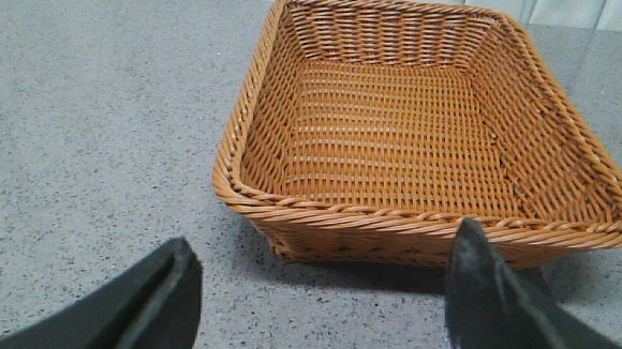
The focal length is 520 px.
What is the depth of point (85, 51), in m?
0.541
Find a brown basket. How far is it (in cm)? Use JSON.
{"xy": [390, 120], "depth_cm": 45.9}
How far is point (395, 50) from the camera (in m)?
0.549
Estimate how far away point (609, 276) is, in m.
0.341
